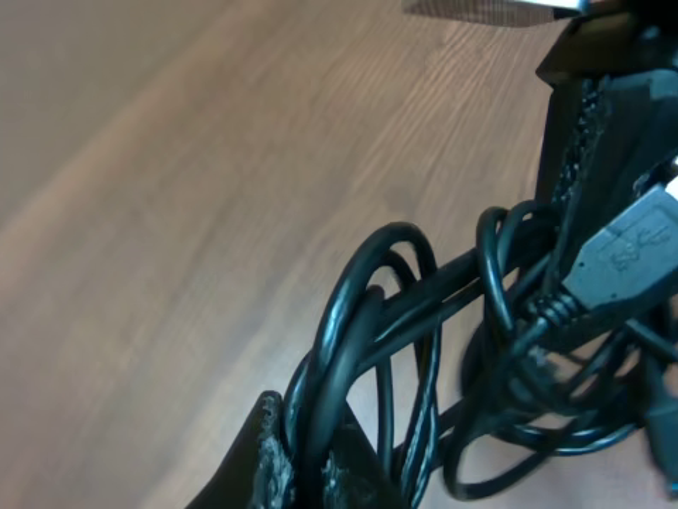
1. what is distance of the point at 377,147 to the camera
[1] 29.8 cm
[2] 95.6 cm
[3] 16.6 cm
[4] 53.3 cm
[4]
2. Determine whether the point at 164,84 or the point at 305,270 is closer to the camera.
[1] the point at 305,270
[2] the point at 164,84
[1]
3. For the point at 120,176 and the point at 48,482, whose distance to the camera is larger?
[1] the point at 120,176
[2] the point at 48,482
[1]
